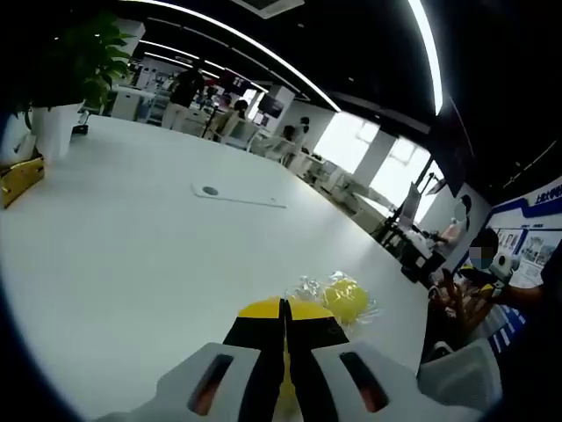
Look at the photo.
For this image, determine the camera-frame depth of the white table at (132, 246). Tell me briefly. The depth of the white table at (132, 246) is 0.6 feet.
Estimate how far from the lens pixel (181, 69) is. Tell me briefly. The range from the camera to pixel (181, 69) is 12.9 feet.
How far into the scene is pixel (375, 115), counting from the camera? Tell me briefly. The camera is separated from pixel (375, 115) by 13.5 feet.
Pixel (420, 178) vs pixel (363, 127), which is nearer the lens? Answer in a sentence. Of pixel (420, 178) and pixel (363, 127), nearest the camera position is pixel (420, 178).
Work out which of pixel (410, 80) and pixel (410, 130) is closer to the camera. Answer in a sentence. Comparing pixel (410, 80) and pixel (410, 130), the smaller distance from the camera belongs to pixel (410, 80).
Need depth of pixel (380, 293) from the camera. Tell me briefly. Measured from the camera, pixel (380, 293) is 1.3 feet away.
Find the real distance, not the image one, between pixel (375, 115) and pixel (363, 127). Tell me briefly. distance from pixel (375, 115) to pixel (363, 127) is roughly 2.7 feet
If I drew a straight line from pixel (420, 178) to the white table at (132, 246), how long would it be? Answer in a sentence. The real-world distance between pixel (420, 178) and the white table at (132, 246) is approximately 4.1 feet.
